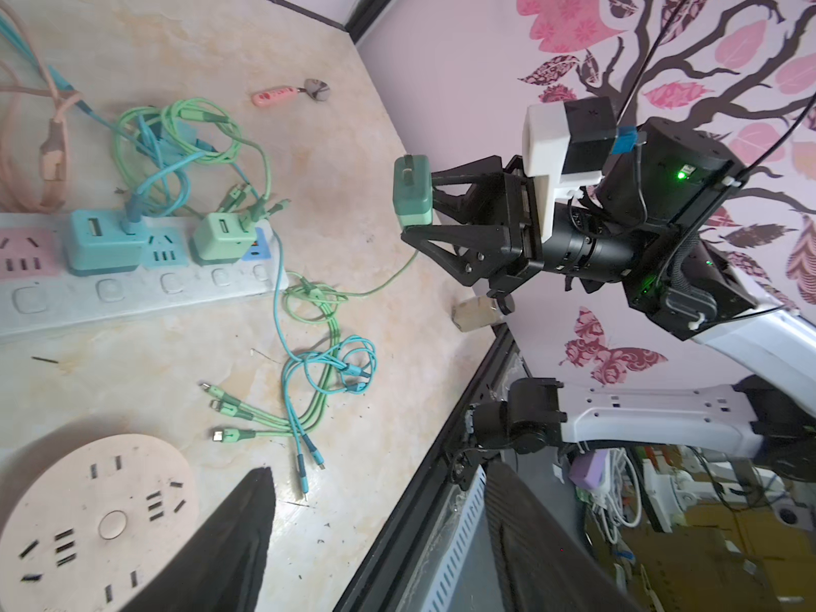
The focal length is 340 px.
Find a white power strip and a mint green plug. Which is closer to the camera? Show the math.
White power strip: at (23, 294), depth ≈ 21.7 cm
Mint green plug: at (411, 169), depth ≈ 25.4 cm
Depths: 21.7 < 25.4
Closer: white power strip
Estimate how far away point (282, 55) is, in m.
0.548
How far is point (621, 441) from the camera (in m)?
0.446
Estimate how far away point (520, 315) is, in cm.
83.4
